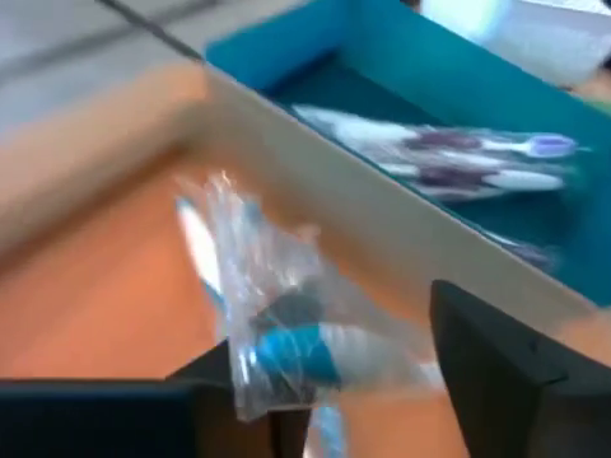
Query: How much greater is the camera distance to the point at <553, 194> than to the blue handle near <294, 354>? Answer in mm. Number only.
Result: 243
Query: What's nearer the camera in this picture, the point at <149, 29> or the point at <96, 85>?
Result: point at <96, 85>
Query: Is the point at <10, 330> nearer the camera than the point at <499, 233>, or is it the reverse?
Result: point at <10, 330>
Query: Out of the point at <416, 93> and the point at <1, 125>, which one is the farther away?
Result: point at <1, 125>
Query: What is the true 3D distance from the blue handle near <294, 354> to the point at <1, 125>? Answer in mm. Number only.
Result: 1668
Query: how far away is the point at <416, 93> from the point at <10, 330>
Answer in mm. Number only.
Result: 323
